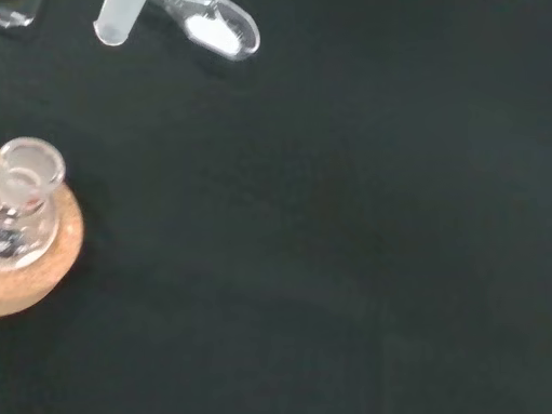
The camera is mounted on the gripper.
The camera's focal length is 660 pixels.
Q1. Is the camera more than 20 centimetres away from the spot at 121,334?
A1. yep

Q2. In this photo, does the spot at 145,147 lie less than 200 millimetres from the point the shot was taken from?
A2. nope

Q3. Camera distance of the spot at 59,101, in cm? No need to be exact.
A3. about 39 centimetres

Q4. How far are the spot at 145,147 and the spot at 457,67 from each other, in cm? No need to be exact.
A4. about 35 centimetres

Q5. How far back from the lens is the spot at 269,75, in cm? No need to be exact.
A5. about 50 centimetres

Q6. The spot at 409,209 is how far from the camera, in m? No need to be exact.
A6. about 0.52 metres

